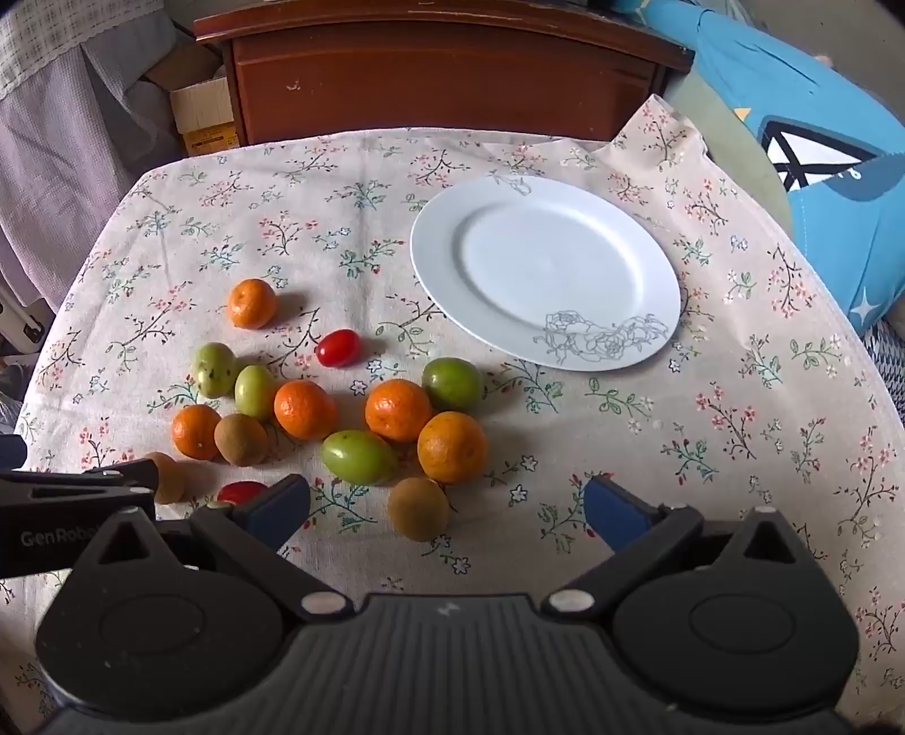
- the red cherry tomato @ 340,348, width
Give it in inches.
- Around 1.0 inches, I'd say.
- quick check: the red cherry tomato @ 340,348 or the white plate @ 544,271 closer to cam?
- The nearer one is the red cherry tomato.
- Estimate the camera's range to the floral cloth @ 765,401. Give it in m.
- 0.253 meters, roughly.
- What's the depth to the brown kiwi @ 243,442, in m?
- Maybe 0.189 meters.
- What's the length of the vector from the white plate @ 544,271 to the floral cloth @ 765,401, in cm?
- Around 20.0 centimeters, point to point.
